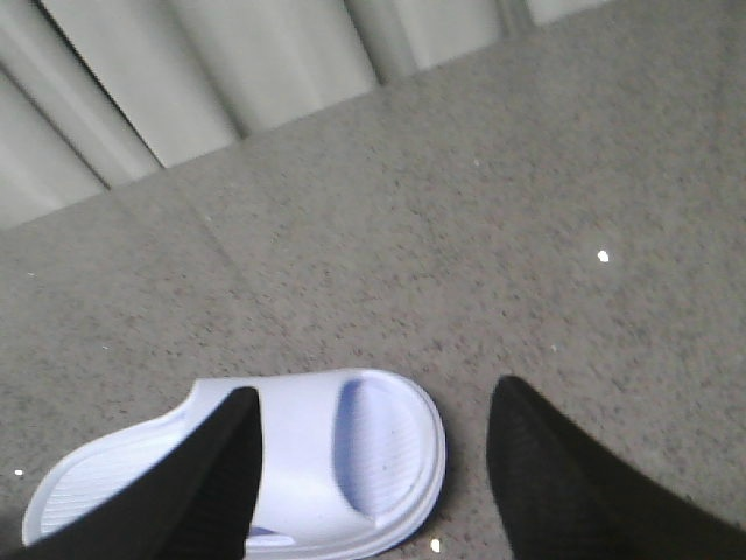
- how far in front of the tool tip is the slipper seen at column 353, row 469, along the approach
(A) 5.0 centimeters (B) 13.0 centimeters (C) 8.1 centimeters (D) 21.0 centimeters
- (B) 13.0 centimeters
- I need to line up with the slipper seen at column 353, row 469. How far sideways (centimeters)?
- left: 1.0 centimeters
